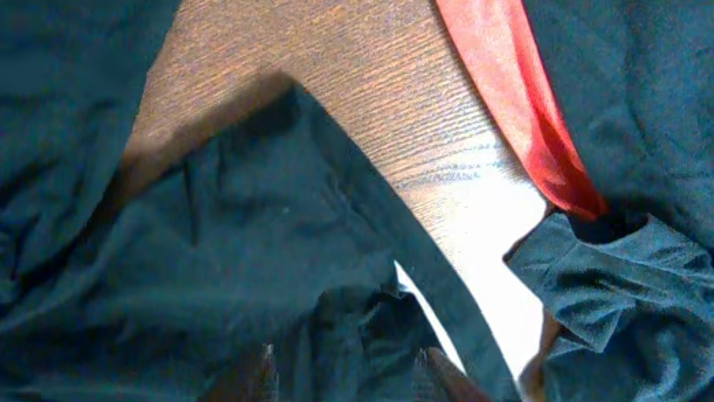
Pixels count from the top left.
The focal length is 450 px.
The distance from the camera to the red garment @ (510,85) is 21 centimeters.
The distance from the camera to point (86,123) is 23 centimeters.
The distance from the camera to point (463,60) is 22 centimeters.
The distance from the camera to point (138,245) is 25 centimeters.
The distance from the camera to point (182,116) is 23 centimeters.
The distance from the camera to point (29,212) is 24 centimeters.
